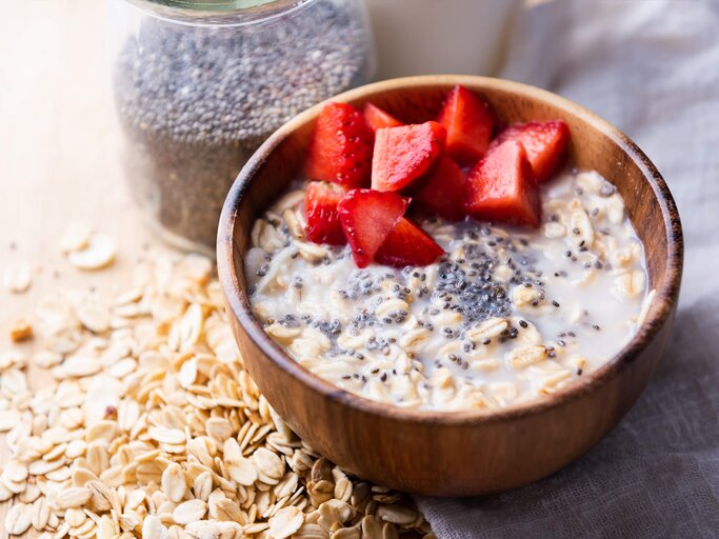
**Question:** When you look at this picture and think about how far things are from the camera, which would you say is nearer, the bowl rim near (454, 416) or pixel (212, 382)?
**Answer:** The bowl rim near (454, 416) is closest.

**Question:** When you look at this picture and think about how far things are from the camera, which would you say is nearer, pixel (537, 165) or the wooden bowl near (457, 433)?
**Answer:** The wooden bowl near (457, 433) is closest.

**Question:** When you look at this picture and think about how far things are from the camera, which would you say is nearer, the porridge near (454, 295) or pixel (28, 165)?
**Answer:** The porridge near (454, 295) is closest.

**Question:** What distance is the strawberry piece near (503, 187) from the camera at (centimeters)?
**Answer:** It's roughly 43.2cm from the lens.

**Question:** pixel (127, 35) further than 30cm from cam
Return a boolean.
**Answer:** True

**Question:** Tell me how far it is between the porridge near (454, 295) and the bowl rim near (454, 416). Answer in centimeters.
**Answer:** I'd say 5.3cm.

